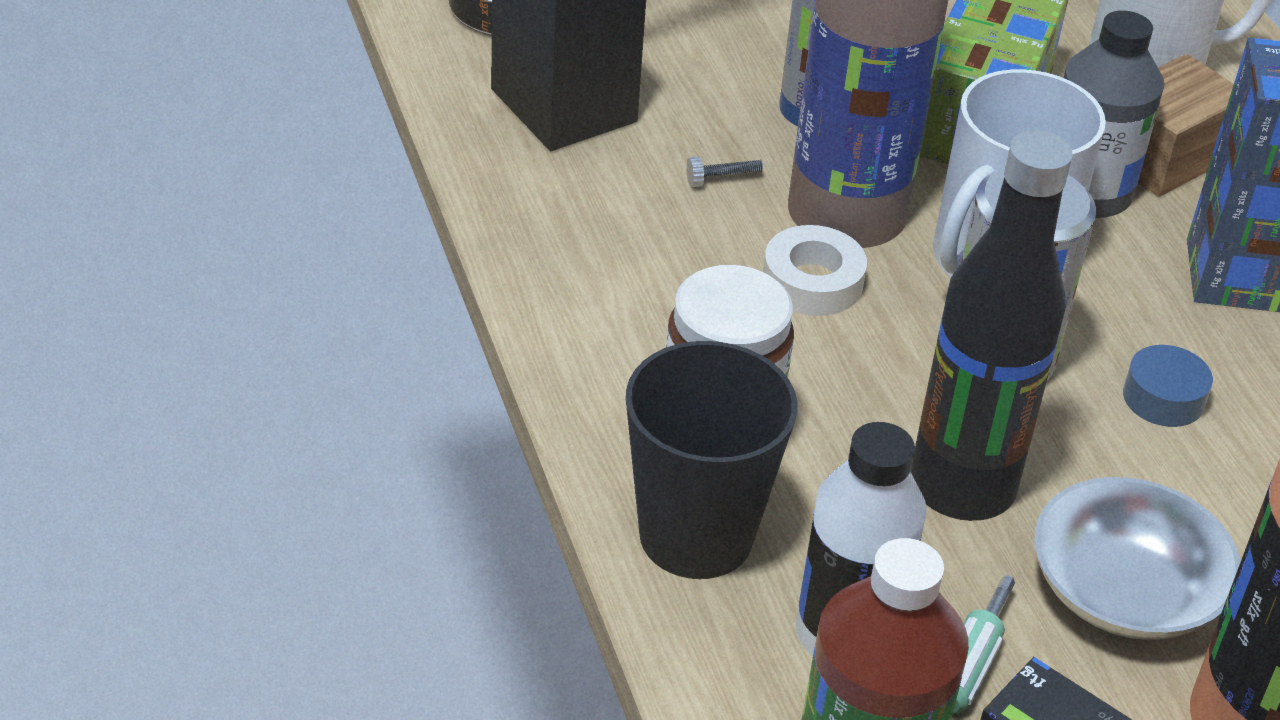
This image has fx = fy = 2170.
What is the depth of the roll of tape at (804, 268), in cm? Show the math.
Physical span ≈ 6.0 cm
Edge pixels: (764, 263), (864, 277)
Span in pixels = √((864 - 764)² + (277 - 263)²) = 101 px
Depth = focal length · physical span / span in pixels = 2170 · 6.0 / 101 = 128.9 cm
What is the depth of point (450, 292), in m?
2.595
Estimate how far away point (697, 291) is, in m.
1.150
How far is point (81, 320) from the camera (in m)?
2.522
